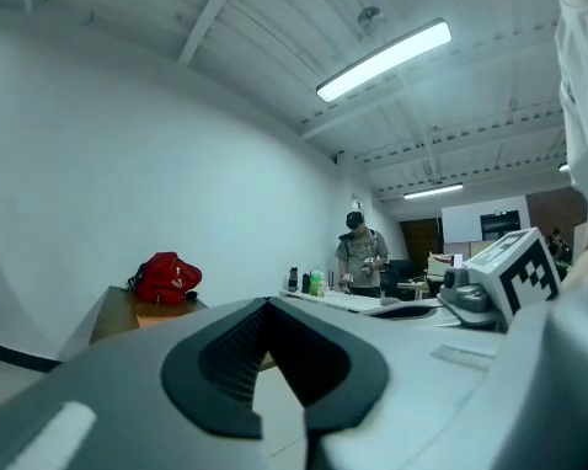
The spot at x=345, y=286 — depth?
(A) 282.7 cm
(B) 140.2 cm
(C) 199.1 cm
C
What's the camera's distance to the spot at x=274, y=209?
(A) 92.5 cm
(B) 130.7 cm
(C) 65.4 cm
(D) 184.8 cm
D
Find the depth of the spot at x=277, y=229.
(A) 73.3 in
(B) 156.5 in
A
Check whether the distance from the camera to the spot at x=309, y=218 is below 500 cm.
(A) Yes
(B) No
A
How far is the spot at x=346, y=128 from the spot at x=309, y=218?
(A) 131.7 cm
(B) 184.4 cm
A
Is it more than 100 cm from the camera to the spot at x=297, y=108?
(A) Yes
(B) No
A
